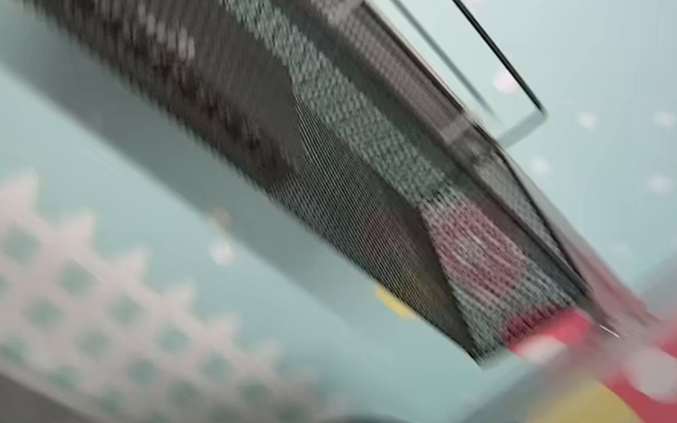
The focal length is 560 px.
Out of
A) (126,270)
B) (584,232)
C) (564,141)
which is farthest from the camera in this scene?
(584,232)

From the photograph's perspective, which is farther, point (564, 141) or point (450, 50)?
point (564, 141)

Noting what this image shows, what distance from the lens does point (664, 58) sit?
0.541 meters

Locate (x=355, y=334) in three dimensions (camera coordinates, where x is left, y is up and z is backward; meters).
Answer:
(-0.011, -0.120, -0.631)

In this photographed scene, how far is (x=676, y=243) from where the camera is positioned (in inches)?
25.91

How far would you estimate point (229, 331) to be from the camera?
58.7 cm

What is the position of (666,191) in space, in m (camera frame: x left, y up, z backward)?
(-0.303, 0.022, -0.618)

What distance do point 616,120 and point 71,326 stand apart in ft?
1.784

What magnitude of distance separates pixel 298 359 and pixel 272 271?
0.118 meters

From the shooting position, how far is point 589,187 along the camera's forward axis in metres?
0.593

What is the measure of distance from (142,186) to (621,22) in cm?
42.4

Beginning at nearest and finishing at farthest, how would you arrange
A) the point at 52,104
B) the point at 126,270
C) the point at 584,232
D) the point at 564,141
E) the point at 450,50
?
the point at 52,104, the point at 450,50, the point at 126,270, the point at 564,141, the point at 584,232

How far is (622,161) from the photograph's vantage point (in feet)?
1.926

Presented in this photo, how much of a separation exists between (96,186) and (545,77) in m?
0.398

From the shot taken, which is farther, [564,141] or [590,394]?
[590,394]

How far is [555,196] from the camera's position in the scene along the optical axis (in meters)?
0.587

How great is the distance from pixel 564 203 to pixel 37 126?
490 millimetres

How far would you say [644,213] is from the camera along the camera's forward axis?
627 mm

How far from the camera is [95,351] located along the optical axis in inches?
21.85

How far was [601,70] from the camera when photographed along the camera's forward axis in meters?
0.531

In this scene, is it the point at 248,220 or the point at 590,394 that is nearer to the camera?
the point at 248,220

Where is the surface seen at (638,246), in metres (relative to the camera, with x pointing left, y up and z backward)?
(-0.290, -0.028, -0.647)

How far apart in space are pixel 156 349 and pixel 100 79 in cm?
28.3
